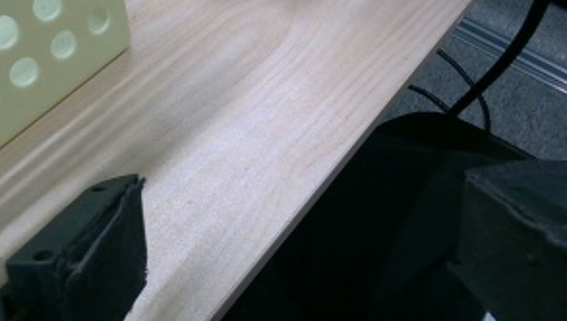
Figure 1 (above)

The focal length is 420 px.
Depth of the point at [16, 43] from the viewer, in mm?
Roughly 115mm from the viewpoint.
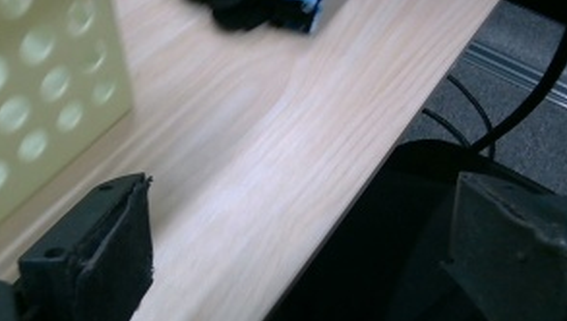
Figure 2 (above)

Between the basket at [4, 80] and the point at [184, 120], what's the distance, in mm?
Roughly 69mm.
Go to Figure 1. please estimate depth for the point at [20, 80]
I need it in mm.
Somewhere near 123mm.
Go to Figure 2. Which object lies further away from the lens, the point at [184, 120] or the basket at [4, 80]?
The point at [184, 120] is more distant.
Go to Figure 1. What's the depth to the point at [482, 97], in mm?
Close to 1025mm.
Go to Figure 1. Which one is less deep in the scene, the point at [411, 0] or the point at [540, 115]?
The point at [411, 0] is closer.
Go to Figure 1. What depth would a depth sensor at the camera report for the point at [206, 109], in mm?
Somewhere near 152mm.
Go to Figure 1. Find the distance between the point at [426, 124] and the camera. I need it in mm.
Around 389mm.
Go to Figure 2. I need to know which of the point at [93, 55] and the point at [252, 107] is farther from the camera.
The point at [252, 107] is the more distant one.
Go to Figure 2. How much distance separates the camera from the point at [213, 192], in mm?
Close to 151mm.
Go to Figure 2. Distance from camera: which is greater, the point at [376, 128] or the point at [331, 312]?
That's the point at [331, 312].
